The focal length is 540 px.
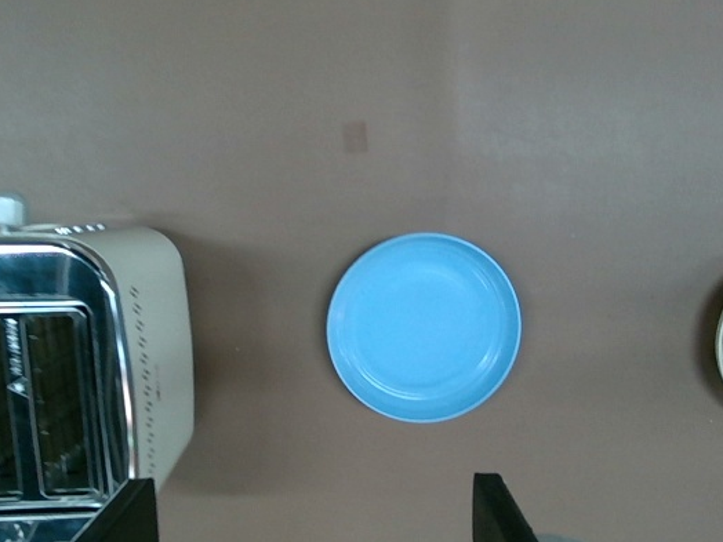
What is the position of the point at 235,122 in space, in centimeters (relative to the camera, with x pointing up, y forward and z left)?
(14.7, 53.0, 12.5)

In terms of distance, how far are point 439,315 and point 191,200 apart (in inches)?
11.02

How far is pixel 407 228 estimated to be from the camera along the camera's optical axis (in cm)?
55.3

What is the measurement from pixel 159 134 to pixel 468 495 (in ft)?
1.671

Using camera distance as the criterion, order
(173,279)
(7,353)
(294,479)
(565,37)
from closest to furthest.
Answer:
(7,353), (173,279), (565,37), (294,479)

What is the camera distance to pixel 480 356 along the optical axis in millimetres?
566

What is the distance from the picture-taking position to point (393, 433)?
0.583 meters

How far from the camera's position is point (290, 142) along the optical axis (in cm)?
53.6

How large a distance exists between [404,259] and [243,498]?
0.320 meters

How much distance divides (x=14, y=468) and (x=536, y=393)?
1.609 ft

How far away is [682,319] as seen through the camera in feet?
1.904

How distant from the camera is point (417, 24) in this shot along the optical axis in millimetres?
526

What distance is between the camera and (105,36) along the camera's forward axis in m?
0.514

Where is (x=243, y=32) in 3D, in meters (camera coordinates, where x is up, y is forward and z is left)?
(0.231, 0.520, 0.115)

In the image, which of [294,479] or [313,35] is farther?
[294,479]

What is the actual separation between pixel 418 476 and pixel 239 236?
0.328 metres

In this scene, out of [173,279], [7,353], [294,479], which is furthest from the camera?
[294,479]

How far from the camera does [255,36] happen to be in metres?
0.521

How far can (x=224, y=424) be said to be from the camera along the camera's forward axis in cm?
57.2

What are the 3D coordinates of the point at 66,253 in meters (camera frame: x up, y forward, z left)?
(0.012, 0.360, 0.202)

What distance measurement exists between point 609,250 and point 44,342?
20.86 inches

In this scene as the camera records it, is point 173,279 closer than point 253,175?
Yes
